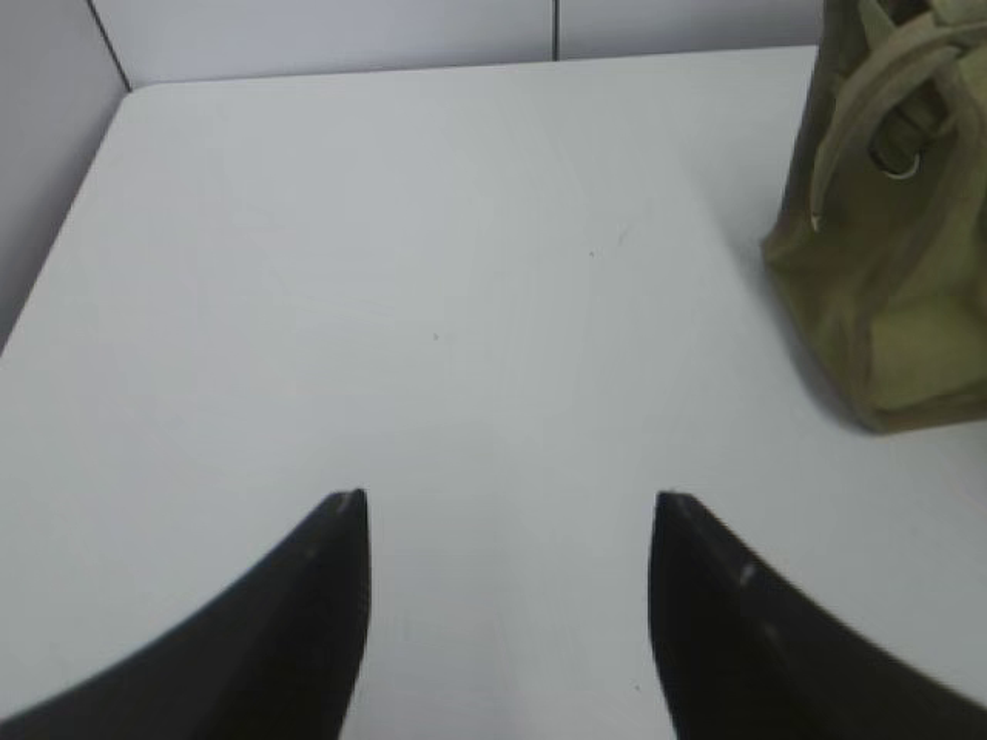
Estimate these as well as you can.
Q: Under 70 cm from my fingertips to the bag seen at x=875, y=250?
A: Yes.
